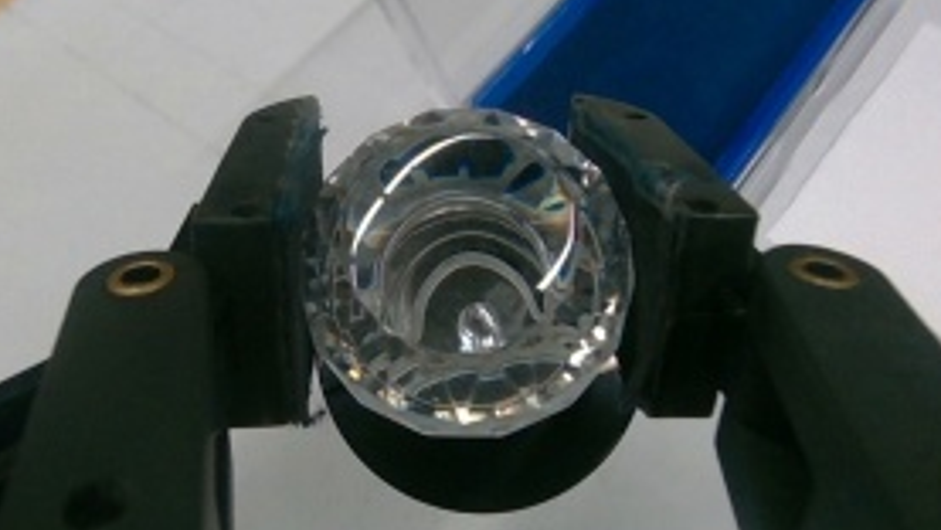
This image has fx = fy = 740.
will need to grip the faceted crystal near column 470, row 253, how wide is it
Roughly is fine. 4cm
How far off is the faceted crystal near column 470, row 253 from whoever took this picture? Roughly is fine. 9cm
